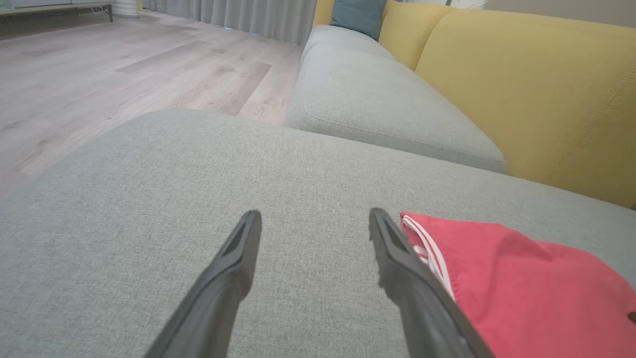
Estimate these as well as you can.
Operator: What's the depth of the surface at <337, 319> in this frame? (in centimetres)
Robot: 18.6 cm
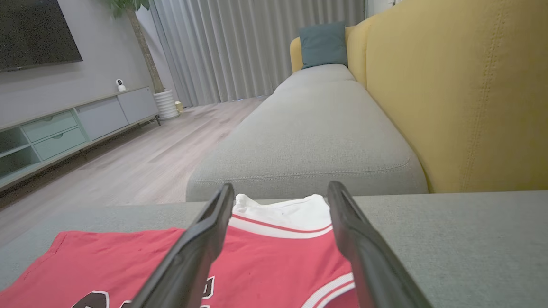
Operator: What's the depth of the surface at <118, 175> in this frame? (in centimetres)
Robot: 168.8 cm
